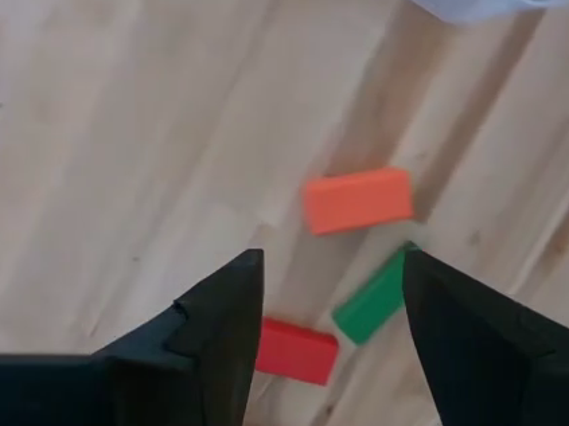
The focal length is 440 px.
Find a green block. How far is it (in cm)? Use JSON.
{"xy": [371, 304], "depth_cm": 28.8}
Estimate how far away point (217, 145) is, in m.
0.273
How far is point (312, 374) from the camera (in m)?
0.293
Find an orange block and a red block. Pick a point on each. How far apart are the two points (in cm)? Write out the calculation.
Orange block: at (358, 200), depth ≈ 26.2 cm
Red block: at (297, 351), depth ≈ 28.9 cm
Offset across the image ≈ 10.7 cm
Depth offset = 28.9 - 26.2 = 2.7 cm
Distance = √(offset across the image² + depth offset²) = √(10.7² + 2.7²) = 11.0 cm
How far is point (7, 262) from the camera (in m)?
0.269
